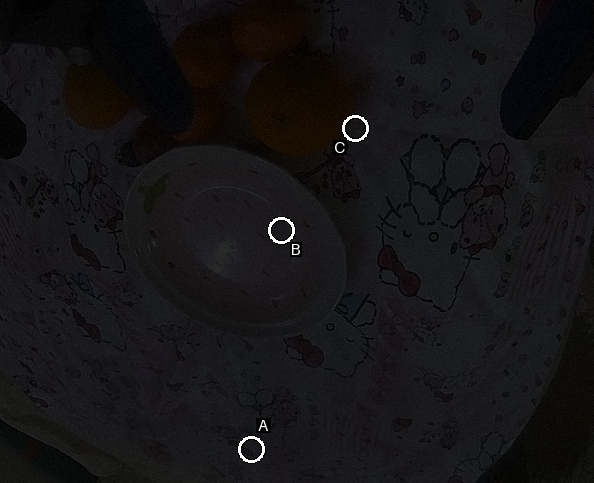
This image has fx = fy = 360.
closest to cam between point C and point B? point C
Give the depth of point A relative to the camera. approximately 569 mm
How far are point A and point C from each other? approximately 576 mm
